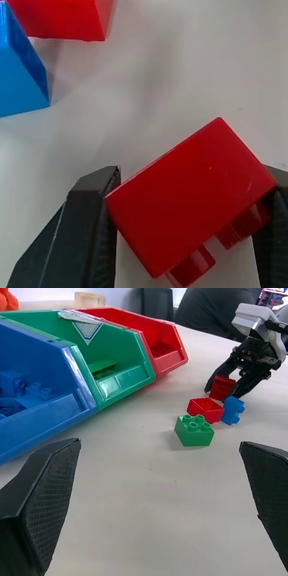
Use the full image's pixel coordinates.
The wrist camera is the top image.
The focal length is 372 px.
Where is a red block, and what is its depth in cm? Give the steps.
Position in the image: (191, 189)
Opposite edges: (133, 251), (257, 158)
Size in the image = √((257 − 133)² + (251 − 158)²) = 155 px
Actual size ≈ 3.2 cm
Depth = focal length × actual size / size in the image = 372 × 3.2 / 155 = 7.7 cm
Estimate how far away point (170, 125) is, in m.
0.113
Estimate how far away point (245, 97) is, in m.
0.117
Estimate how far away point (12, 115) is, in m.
0.117
